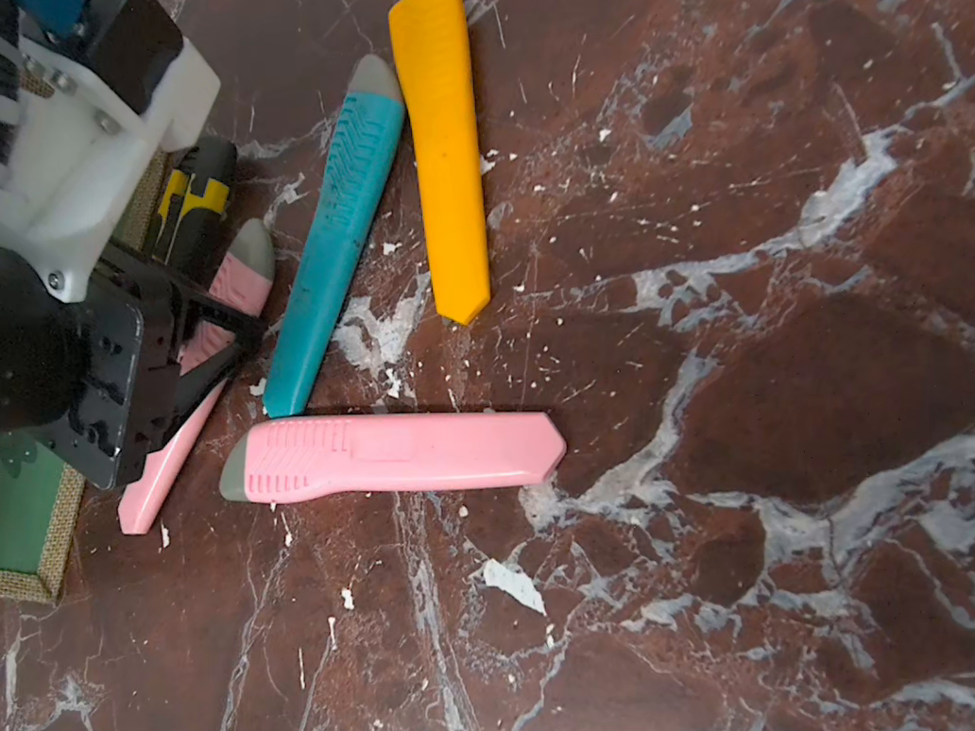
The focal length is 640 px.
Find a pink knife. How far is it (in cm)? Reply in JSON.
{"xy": [304, 457], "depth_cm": 26.8}
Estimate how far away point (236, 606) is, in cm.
29.3
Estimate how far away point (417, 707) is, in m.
0.243
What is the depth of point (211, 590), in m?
0.302
